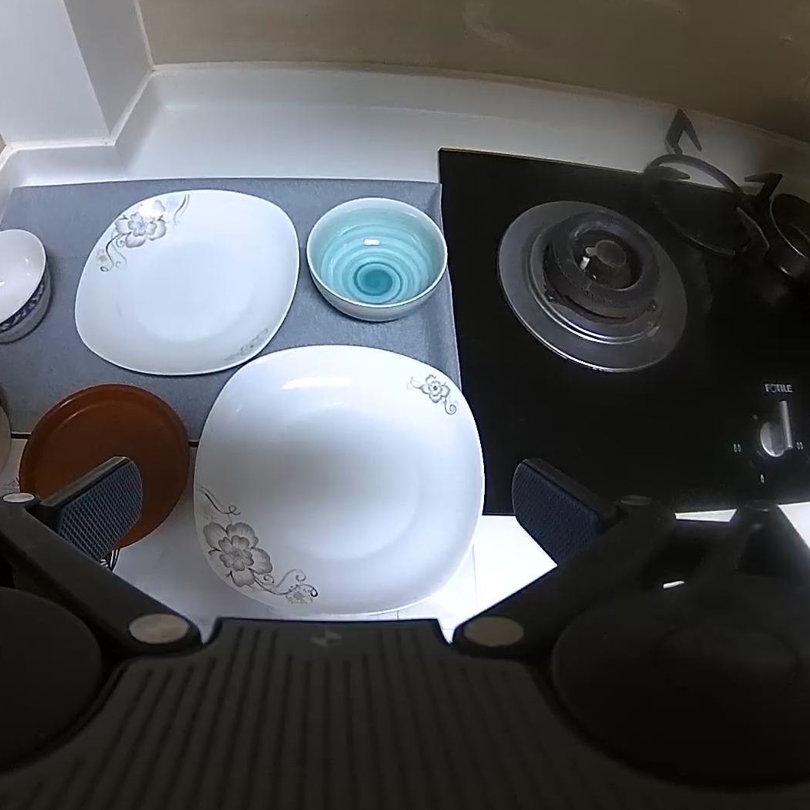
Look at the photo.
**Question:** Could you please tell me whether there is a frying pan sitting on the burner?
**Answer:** No, there isn't.

**Question:** Range to the black gas hob at [653, 313]? A rough figure will do.
**Answer:** 48 centimetres

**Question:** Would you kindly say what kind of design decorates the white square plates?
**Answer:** Grey flowers with curling stems

**Question:** Does the blue-striped bowl at [377, 259] fit in 6 centimetres of space side to side?
**Answer:** No

**Question:** Which of these two is further from the camera: the blue-striped bowl at [377, 259], the brown round plate at [100, 436]?
**Answer:** The blue-striped bowl

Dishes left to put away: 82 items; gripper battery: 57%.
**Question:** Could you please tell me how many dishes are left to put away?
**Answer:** There are 82 items left to put away.

**Question:** At what distance from the camera does the white floral square plate at [189, 282] appear? A rough figure will do.
**Answer:** 53 centimetres

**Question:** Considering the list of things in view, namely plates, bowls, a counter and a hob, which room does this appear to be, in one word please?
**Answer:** Kitchen

